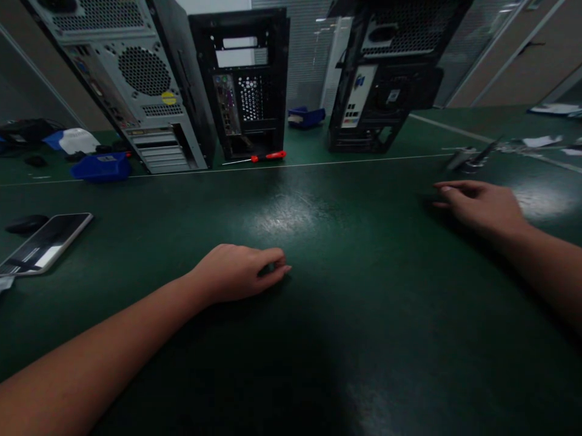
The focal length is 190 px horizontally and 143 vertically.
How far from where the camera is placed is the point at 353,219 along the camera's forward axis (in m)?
0.377

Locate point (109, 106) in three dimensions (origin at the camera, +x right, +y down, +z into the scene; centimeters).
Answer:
(-37.7, -31.2, 33.3)

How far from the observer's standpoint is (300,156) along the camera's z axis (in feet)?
2.039

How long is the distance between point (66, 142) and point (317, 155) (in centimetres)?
90.9

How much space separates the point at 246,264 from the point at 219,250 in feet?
0.178

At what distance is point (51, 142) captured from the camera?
0.592m

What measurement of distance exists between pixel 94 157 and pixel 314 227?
678 mm

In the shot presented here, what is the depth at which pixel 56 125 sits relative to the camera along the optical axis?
0.725 m

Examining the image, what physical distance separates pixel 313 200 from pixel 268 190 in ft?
0.357

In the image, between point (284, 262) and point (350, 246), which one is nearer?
point (284, 262)

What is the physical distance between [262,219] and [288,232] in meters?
0.061

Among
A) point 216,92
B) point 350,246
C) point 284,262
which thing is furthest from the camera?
point 216,92

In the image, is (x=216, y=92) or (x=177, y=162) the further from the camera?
(x=177, y=162)

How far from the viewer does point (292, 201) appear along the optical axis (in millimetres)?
412

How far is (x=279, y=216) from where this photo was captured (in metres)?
0.369

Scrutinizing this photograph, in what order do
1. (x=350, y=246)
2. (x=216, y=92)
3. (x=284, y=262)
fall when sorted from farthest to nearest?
(x=216, y=92) > (x=350, y=246) > (x=284, y=262)

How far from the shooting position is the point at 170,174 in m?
0.507

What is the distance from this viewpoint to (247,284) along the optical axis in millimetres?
211

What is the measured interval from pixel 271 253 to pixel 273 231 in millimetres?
102

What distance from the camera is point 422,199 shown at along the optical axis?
17.52 inches

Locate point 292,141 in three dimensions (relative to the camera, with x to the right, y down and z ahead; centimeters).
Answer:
(0.3, -38.9, 73.8)

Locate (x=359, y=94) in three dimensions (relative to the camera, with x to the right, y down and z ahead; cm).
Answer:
(16.2, -40.0, 49.4)

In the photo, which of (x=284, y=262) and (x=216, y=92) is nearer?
(x=284, y=262)
